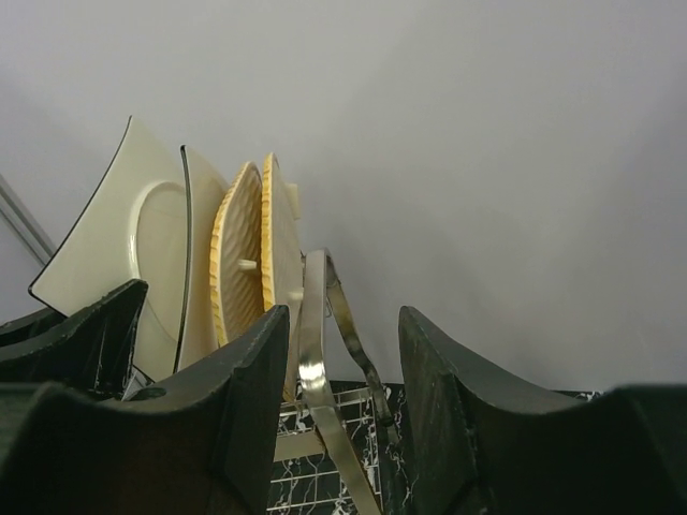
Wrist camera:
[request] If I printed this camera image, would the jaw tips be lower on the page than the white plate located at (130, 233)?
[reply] Yes.
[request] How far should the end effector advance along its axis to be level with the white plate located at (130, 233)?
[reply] Around 0.130 m to go.
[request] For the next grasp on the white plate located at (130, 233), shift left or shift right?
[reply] Left, I think.
